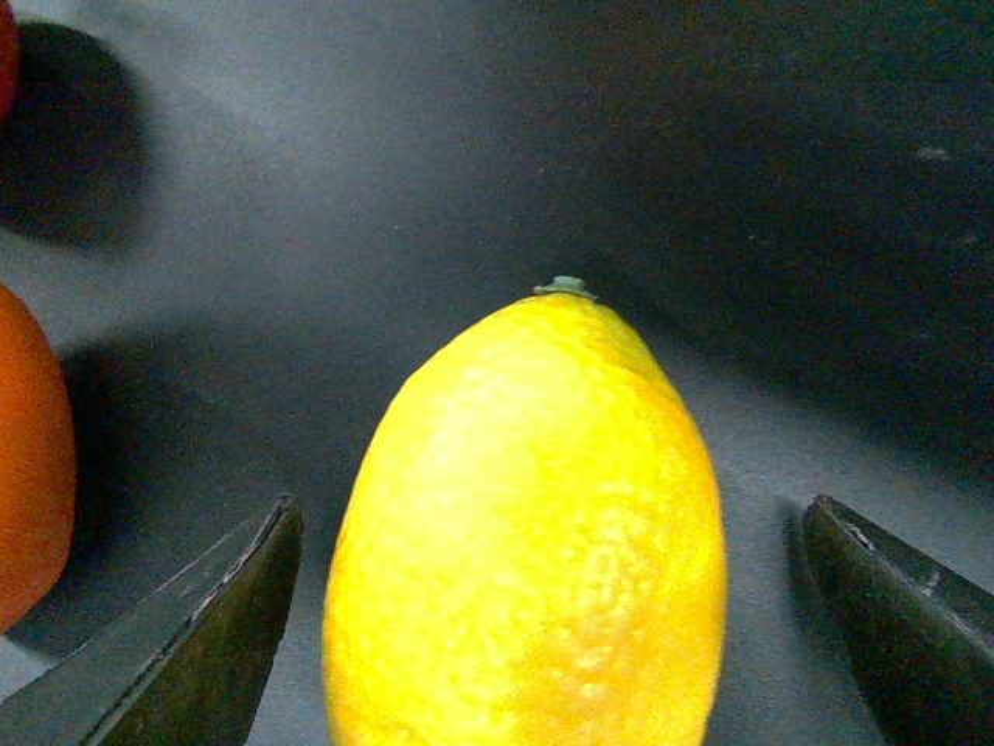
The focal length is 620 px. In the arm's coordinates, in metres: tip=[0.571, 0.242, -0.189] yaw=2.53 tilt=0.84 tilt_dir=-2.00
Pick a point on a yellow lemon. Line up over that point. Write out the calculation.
Yellow lemon: at (528, 529)
Where the gripper would land: (544, 519)
Gap right in the picture ≈ 0.001 m
Gap up in the picture ≈ -0.004 m
Picture right, in the arm's axes = (cos(yaw), sin(yaw)) = (cos(2.53), sin(2.53)) = (-0.819, 0.574)
Picture up, in the arm's axes = (-sin(yaw), cos(yaw)) = (-0.574, -0.819)
Move = gap right × picture right + gap up × picture up = 0.001 × (-0.819, 0.574) + (-0.004) × (-0.574, -0.819) = (0.001, 0.004) m
New position = tip + move = (0.571, 0.242) + (0.001, 0.004) = (0.572, 0.246) m
Distance to move = √(0.001² + 0.004²) = 0.004 m
Lined up before moving (within 0.02 m)? 0.004 < 0.02, so yes
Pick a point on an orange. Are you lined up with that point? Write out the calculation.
Orange: at (24, 451)
Where the gripper would land: (544, 519)
Gap right in the picture ≈ -0.092 m
Gap up in the picture ≈ 0.011 m
Picture right, in the arm's axes = (cos(yaw), sin(yaw)) = (cos(2.53), sin(2.53)) = (-0.819, 0.574)
Picture up, in the arm's axes = (-sin(yaw), cos(yaw)) = (-0.574, -0.819)
Move = gap right × picture right + gap up × picture up = -0.092 × (-0.819, 0.574) + 0.011 × (-0.574, -0.819) = (0.069, -0.062) m
New position = tip + move = (0.571, 0.242) + (0.069, -0.062) = (0.640, 0.180) m
Distance to move = √(0.069² + (-0.062)²) = 0.093 m
Lined up (within 0.02 m)? 0.093 ≥ 0.02, so no
